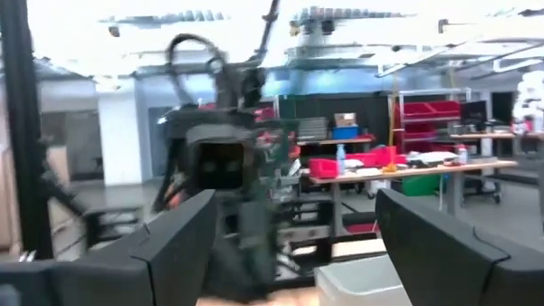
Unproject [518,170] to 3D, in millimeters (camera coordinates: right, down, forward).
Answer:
(2781, 199, 3317)

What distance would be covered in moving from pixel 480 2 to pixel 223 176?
5177 mm

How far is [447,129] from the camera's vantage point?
162.42 inches

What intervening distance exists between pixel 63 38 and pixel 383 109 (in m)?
4.834

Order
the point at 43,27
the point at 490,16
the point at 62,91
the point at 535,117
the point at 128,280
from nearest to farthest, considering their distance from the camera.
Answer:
the point at 128,280 < the point at 535,117 < the point at 43,27 < the point at 490,16 < the point at 62,91

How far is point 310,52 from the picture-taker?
4.817 meters

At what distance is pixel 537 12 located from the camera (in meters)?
4.203

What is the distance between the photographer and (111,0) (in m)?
3.488

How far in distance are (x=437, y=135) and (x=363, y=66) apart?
1723mm

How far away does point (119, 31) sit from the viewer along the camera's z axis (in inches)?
155.55

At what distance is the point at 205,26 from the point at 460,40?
3974 millimetres

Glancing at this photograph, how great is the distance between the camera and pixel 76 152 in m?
4.794

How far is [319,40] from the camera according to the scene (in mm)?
4601

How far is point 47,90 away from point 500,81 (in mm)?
7518

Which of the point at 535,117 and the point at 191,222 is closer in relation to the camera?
the point at 191,222

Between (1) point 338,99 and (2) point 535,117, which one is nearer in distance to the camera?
(2) point 535,117

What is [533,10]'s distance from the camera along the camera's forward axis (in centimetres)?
411.4

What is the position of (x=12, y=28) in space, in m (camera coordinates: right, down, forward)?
(-0.412, -0.197, 0.452)

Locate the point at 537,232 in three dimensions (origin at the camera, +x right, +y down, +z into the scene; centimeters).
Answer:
(255.0, 76.2, 283.4)

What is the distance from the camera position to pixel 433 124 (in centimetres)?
423.0

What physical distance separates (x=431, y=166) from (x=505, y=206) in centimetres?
202.9

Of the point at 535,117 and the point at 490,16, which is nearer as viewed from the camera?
the point at 535,117

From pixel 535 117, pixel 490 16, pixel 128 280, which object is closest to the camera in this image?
pixel 128 280
